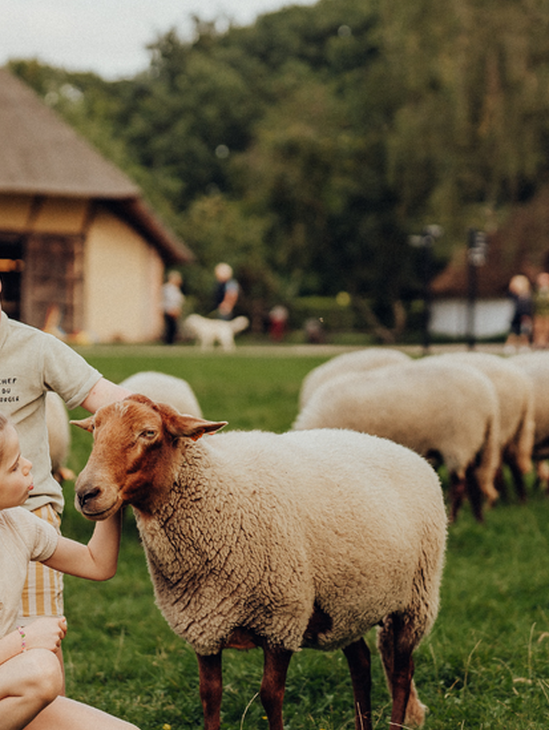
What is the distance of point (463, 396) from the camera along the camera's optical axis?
785 cm

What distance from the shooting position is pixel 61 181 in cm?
2951

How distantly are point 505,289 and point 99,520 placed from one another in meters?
33.9

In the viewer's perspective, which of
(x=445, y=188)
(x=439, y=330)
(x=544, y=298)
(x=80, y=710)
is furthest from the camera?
(x=439, y=330)

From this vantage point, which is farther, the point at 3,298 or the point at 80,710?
the point at 3,298

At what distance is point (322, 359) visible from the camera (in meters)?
21.7

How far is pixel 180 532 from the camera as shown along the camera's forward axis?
3.63 meters

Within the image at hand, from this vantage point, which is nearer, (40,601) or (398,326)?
(40,601)

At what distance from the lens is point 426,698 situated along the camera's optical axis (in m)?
4.34

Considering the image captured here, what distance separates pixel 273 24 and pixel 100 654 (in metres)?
66.2

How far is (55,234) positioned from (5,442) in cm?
2810

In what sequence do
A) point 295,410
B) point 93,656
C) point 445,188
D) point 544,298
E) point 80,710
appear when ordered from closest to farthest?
point 80,710
point 93,656
point 295,410
point 544,298
point 445,188

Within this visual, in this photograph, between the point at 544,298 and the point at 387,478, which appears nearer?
the point at 387,478

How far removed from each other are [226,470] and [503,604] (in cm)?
237

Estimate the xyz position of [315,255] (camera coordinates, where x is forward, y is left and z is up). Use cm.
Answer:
(4054, -143, 378)

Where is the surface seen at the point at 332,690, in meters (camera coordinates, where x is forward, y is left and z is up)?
(4.55, -0.23, -1.27)

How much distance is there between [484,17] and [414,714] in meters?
26.5

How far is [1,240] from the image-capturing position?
30327 mm

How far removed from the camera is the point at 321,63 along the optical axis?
217ft

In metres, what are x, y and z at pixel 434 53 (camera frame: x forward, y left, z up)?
(29.72, -4.06, 7.92)

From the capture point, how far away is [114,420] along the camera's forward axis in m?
3.34

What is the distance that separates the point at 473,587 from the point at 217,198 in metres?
42.4

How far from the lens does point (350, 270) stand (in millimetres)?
41137
